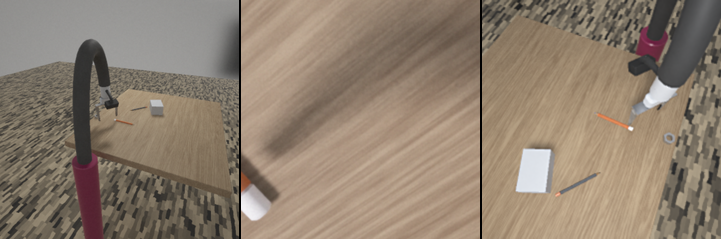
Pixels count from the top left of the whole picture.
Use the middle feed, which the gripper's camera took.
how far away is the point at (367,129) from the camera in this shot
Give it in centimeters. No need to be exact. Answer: about 14 cm
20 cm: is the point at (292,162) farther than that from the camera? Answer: no
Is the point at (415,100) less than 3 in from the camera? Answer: no
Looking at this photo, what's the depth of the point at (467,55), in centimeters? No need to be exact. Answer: about 12 cm
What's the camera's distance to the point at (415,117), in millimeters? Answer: about 131 mm
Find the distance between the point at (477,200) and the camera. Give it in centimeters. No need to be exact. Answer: about 14 cm
